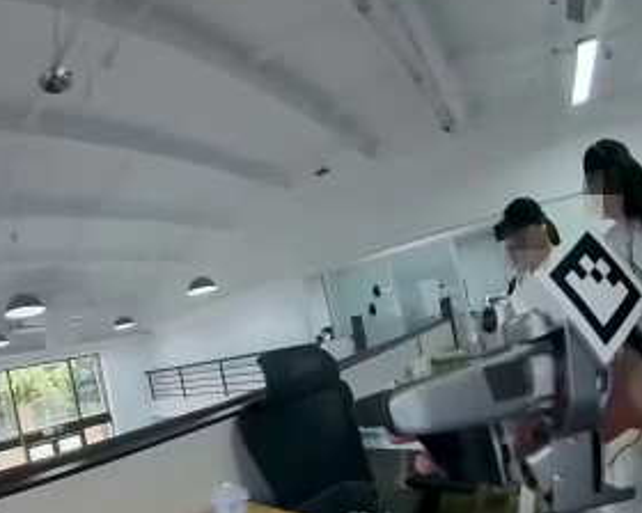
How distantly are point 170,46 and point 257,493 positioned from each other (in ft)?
9.98

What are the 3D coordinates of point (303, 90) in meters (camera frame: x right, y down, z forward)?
(-0.094, -1.863, 4.084)

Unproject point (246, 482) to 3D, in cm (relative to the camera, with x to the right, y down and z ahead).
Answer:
(-18.0, 68.0, 90.2)

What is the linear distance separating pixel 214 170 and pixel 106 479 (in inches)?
194.91

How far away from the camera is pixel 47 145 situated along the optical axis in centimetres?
297.4

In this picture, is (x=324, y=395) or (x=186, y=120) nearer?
(x=324, y=395)

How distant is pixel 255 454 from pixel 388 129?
208.65 inches

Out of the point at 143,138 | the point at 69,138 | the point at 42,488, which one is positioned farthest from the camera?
the point at 143,138

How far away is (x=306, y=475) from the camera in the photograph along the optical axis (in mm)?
986

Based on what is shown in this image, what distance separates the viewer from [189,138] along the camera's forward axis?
4182mm

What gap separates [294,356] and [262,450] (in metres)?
0.35

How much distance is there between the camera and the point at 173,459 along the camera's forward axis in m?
0.72

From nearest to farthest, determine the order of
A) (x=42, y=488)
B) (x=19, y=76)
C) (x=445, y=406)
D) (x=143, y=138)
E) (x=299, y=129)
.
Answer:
(x=445, y=406) → (x=42, y=488) → (x=19, y=76) → (x=143, y=138) → (x=299, y=129)

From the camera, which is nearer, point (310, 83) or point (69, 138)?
point (69, 138)

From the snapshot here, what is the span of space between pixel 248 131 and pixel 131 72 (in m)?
1.86

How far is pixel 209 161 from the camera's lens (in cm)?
463.8

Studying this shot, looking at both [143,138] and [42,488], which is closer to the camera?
[42,488]

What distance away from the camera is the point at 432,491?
42.87 inches

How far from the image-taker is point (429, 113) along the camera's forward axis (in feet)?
16.90

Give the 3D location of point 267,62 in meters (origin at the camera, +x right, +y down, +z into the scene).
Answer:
(-0.391, -1.916, 3.459)

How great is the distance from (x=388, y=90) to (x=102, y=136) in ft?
10.90

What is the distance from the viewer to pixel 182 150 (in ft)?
13.86

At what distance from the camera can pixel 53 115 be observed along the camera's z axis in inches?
108.40
